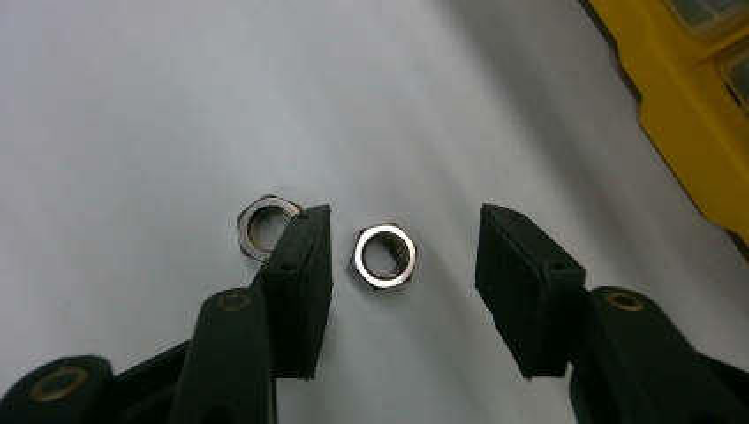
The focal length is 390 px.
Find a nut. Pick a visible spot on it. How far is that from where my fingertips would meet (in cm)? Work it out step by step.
Where the fingertips would meet: at (404, 234), depth ≈ 11.2 cm
Nut: at (385, 234), depth ≈ 12.9 cm
Ahead = object depth − fingertip depth = 12.9 − 11.2 = 1.7 cm
Right of the fingertips ≈ -0.5 cm
Down from the fingertips ≈ 0.1 cm
Total distance = √(ahead² + right² + down²) = √(1.7² + (-0.5)² + 0.1²) = 1.8 cm
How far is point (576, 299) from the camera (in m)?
0.070
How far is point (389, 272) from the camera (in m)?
0.134
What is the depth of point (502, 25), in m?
0.159
